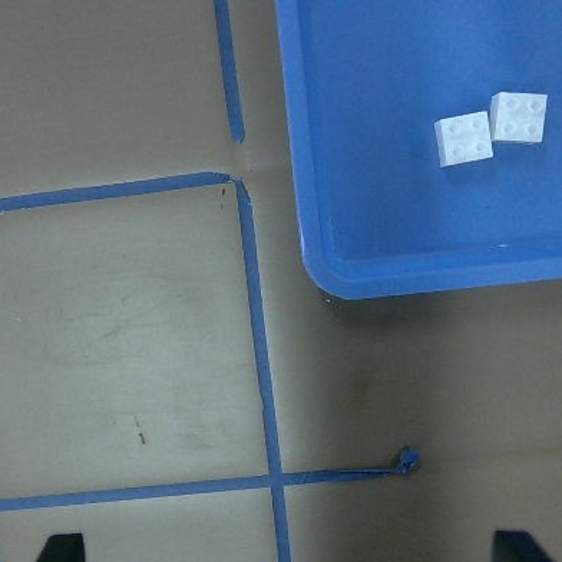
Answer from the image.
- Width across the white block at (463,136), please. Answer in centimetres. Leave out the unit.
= 3.5
